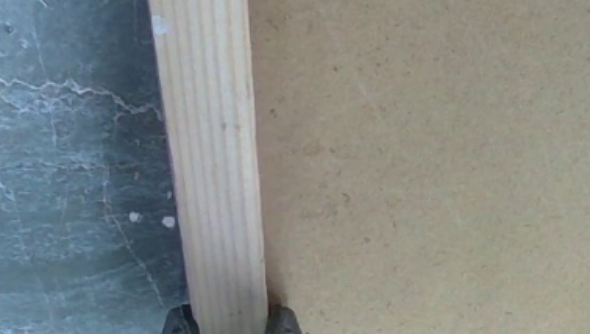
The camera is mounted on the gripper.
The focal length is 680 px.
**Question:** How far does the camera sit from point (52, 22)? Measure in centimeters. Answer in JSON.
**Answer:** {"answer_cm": 12.0}

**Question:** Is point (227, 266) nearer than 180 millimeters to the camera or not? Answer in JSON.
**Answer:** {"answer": true}

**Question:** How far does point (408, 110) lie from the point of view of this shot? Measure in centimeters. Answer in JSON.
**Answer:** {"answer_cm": 14.3}

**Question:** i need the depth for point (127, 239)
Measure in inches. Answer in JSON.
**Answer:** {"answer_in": 5.6}

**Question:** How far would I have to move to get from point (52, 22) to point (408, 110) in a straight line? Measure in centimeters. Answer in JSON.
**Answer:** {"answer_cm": 7.2}

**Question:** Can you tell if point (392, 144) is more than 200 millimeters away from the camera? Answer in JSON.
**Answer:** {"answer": false}

